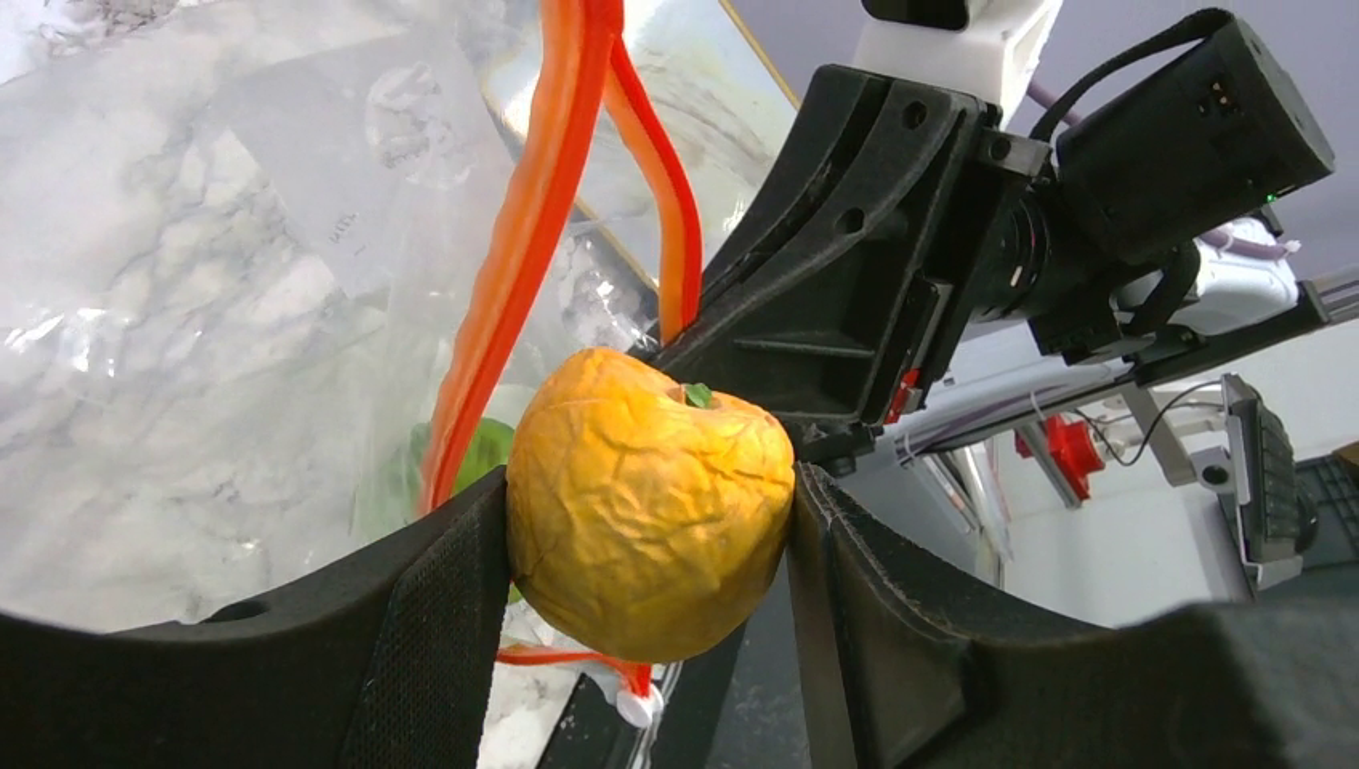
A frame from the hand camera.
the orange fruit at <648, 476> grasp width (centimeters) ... 5.2
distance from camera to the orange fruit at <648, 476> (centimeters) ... 11.3
